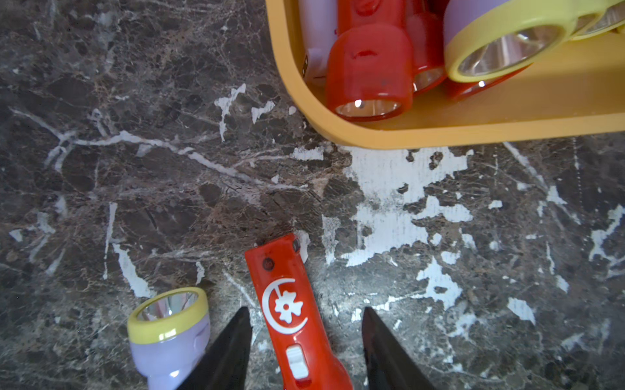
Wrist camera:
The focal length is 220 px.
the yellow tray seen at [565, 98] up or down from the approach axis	Up
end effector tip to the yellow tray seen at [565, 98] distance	244mm
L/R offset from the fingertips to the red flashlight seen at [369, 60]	30mm to the right
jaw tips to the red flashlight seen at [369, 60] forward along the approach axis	54mm
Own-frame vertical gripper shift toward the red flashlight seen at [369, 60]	Up
